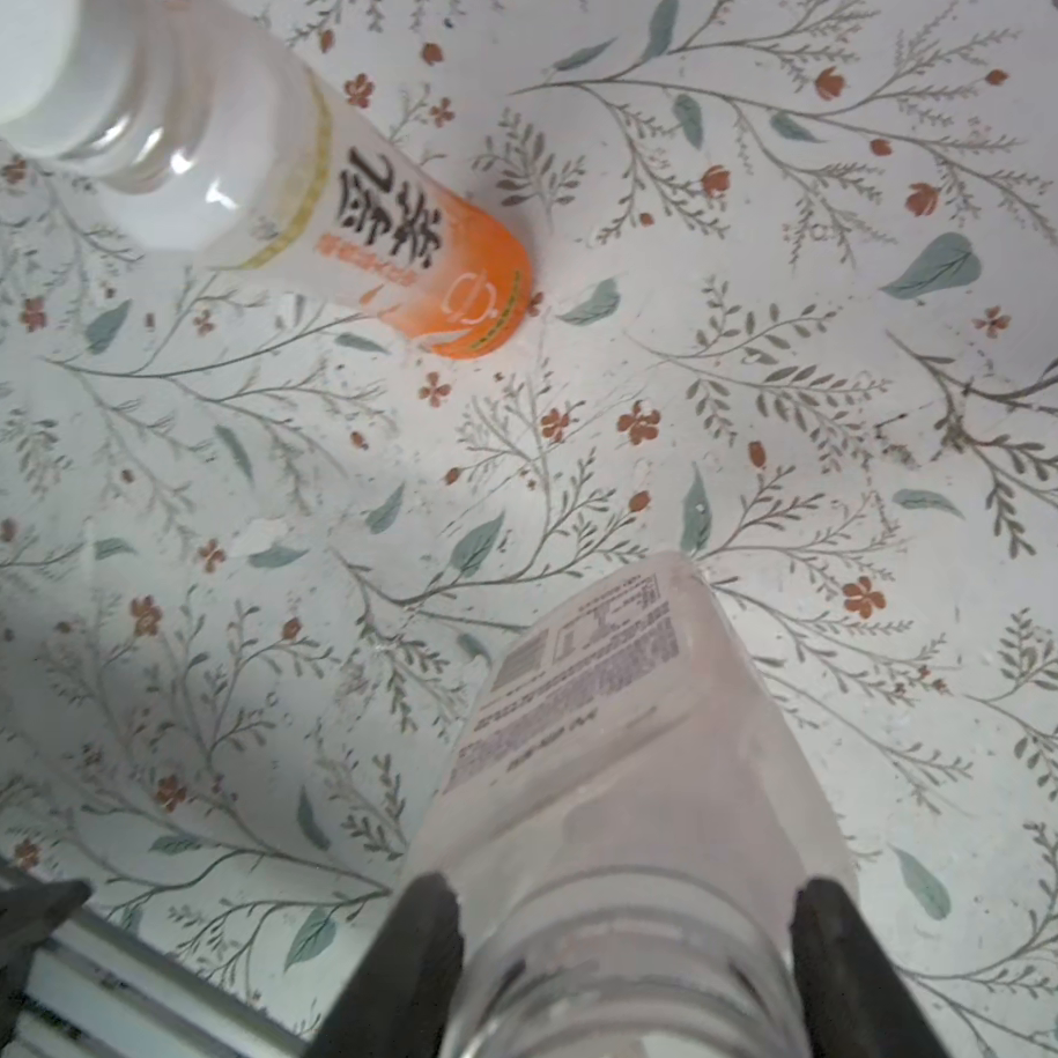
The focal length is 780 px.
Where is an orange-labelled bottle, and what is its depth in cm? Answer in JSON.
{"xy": [146, 89], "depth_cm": 16.1}
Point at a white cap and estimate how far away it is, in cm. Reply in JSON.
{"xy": [46, 31], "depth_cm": 14.8}
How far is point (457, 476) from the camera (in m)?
0.33
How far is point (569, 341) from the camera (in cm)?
32.1
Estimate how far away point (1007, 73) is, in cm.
27.9
